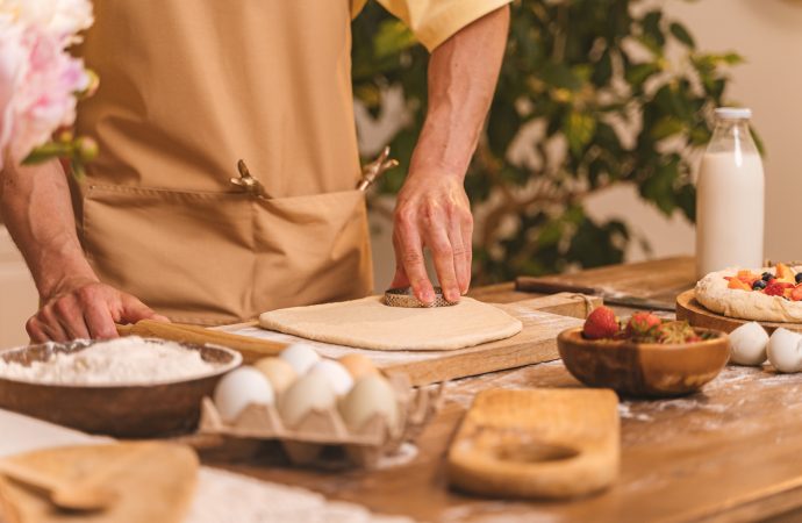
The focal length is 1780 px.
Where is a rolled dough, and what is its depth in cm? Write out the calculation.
Position in the image: (394, 324)
Edges: (259, 322), (522, 327)
Apparent size = sqrt((522 - 259)^2 + (327 - 322)^2) = 263 px
True size ≈ 28.4 cm
Depth = focal length * true size / apparent size = 1780 * 28.4 / 263 = 192.2 cm
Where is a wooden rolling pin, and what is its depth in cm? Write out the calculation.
Position in the image: (203, 337)
Edges: (117, 326), (281, 350)
Apparent size = sqrt((281 - 117)^2 + (350 - 326)^2) = 166 px
True size ≈ 16.6 cm
Depth = focal length * true size / apparent size = 1780 * 16.6 / 166 = 178.0 cm
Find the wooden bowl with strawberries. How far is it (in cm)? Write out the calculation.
Position in the image: (643, 355)
Edges: (558, 348), (727, 360)
Apparent size = sqrt((727 - 558)^2 + (360 - 348)^2) = 169 px
True size ≈ 15.7 cm
Depth = focal length * true size / apparent size = 1780 * 15.7 / 169 = 165.4 cm
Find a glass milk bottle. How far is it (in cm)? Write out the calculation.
Position in the image: (730, 198)
Edges: (727, 266), (734, 108)
Apparent size = sqrt((734 - 727)^2 + (266 - 108)^2) = 158 px
True size ≈ 21.1 cm
Depth = focal length * true size / apparent size = 1780 * 21.1 / 158 = 237.7 cm
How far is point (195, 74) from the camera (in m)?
2.111
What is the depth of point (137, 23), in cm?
210.3
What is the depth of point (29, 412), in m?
1.567
